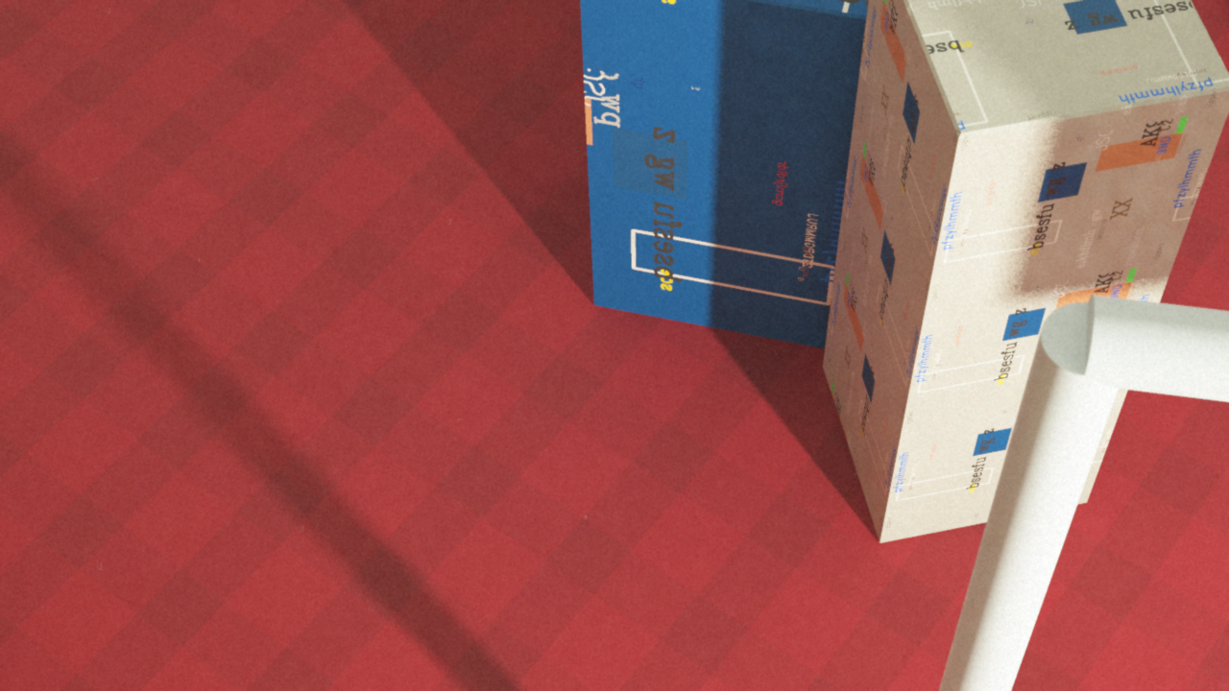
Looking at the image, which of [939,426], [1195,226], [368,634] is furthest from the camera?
[1195,226]

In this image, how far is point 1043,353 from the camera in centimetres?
24.8

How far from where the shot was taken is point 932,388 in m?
0.562

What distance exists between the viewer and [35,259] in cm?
70.7

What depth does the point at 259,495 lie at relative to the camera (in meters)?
0.651

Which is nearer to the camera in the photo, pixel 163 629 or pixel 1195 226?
pixel 163 629

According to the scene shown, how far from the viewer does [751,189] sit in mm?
617

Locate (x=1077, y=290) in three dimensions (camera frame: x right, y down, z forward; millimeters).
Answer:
(126, -15, 536)

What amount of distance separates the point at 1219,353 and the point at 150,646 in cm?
44.9

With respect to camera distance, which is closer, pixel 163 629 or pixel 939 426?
pixel 939 426

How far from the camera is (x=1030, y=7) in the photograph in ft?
1.613

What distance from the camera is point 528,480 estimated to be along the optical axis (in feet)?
2.140

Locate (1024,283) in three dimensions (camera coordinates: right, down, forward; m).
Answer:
(0.110, -0.017, 0.527)

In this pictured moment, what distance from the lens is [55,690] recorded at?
61.3cm

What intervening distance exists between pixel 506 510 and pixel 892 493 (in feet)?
0.416

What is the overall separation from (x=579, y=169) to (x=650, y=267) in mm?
77

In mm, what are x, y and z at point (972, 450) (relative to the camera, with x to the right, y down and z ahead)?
(108, 32, 598)

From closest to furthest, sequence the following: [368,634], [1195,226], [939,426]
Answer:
[939,426] < [368,634] < [1195,226]

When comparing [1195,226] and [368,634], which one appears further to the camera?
[1195,226]

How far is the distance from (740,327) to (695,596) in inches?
4.04

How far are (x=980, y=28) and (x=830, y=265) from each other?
0.530 feet

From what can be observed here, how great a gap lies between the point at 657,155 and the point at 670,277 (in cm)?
6.3

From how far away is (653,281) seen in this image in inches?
26.39
